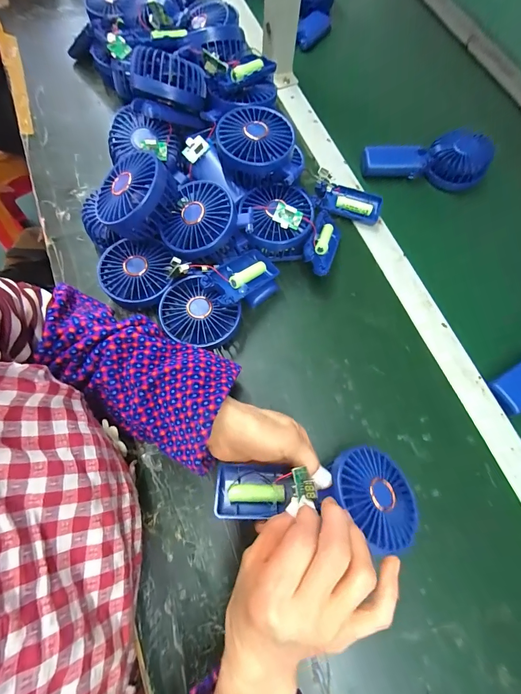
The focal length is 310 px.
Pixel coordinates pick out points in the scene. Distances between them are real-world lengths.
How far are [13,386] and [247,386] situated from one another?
218mm

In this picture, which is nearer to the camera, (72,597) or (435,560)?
(72,597)

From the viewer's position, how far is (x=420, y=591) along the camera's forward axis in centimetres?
30.7

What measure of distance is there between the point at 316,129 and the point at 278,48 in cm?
14.0

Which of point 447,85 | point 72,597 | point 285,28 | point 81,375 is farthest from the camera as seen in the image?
point 447,85

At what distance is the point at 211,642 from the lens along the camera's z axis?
284 mm

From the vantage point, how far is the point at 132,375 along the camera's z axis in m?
0.27

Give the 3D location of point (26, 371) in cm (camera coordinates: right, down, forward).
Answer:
(-14.1, 1.5, 19.0)

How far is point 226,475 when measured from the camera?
290 millimetres

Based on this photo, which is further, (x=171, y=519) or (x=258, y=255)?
(x=258, y=255)

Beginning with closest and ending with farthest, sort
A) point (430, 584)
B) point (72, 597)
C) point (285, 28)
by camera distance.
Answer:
point (72, 597)
point (430, 584)
point (285, 28)

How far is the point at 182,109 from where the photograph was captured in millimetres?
383

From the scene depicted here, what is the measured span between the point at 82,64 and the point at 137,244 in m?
0.39

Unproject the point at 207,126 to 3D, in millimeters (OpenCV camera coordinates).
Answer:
(-67, -278, 395)

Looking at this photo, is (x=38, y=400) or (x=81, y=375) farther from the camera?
(x=81, y=375)

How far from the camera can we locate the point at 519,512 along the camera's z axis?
326mm

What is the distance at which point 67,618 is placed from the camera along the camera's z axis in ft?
0.56

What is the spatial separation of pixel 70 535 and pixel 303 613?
0.489ft

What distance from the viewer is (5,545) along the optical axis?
161 mm

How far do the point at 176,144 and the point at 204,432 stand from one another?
1.157 ft

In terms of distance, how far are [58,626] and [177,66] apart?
502 mm

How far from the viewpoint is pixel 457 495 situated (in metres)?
0.33

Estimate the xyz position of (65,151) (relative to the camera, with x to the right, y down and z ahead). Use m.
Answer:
(-0.281, -0.281, 0.452)
